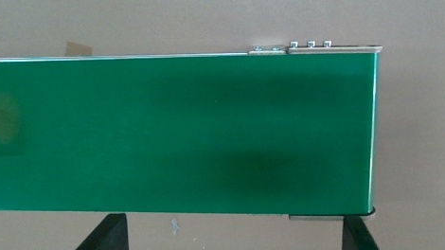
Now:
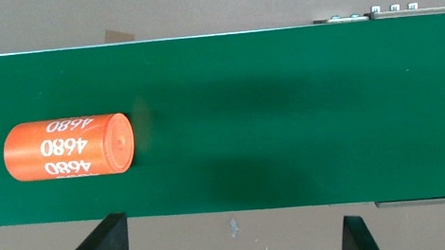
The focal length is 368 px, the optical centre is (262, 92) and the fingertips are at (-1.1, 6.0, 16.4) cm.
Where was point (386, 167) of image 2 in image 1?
[299, 184]
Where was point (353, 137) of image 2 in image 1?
[271, 155]
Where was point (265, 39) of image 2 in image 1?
[201, 63]
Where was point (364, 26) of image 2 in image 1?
[281, 58]
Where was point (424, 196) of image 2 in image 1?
[331, 212]
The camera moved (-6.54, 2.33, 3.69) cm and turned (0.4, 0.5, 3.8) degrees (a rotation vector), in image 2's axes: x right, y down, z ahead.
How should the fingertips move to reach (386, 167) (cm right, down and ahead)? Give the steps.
In image 1: (299, 184)
Lens distortion: small
Corrected for the turn = (299, 184) rotated by (-0.4, -0.5, -3.8) degrees = (302, 184)
Disparity in x = 302 - 386 = -84 px
Pixels from centre = 302 - 262 = 40 px
Depth = (focal length × move right - pixels from centre × move ahead) / disparity = (368 × (-6.54) - 40 × 3.69) / (-84) = (-2406.72 - 147.6) / (-84) = -2554.32 / (-84) = 30.4 cm
Right of the camera = (x - centre x) × depth / focal length = (386 - 262) × 30.4 / 368 = 10.2 cm
Down from the camera = (y - centre y) × depth / focal length = (167 - 92) × 30.4 / 368 = 6.2 cm
From the fingertips = (right, down, depth) - fingertips = (10.2, 6.2, 30.4) - (-1.1, 6.0, 16.4) = (11.3, 0.2, 14.0) cm
Between the fingers? no
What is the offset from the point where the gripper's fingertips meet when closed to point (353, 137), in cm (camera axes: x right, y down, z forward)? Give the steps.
In image 1: (271, 155)
Lens distortion: small
Corrected for the turn = (271, 155) rotated by (-0.4, -0.5, -3.8) degrees = (272, 157)
Disparity in x = 272 - 353 = -81 px
Pixels from centre = 272 - 262 = 10 px
Depth = (focal length × move right - pixels from centre × move ahead) / disparity = (368 × (-6.54) - 10 × 3.69) / (-81) = (-2406.72 - 36.9) / (-81) = -2443.62 / (-81) = 30.2 cm
Right of the camera = (x - centre x) × depth / focal length = (353 - 262) × 30.2 / 368 = 7.5 cm
Down from the camera = (y - centre y) × depth / focal length = (137 - 92) × 30.2 / 368 = 3.7 cm
From the fingertips = (right, down, depth) - fingertips = (7.5, 3.7, 30.2) - (-1.1, 6.0, 16.4) = (8.6, -2.3, 13.8) cm
Between the fingers? no
